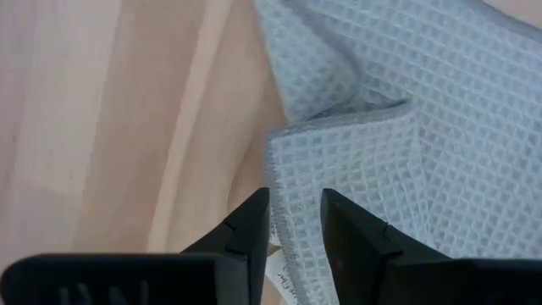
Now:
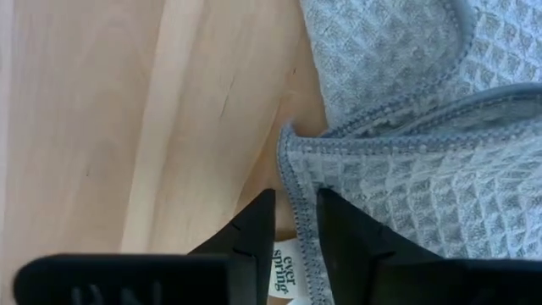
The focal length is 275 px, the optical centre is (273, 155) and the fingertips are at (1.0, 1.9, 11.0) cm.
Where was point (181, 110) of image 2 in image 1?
[199, 122]
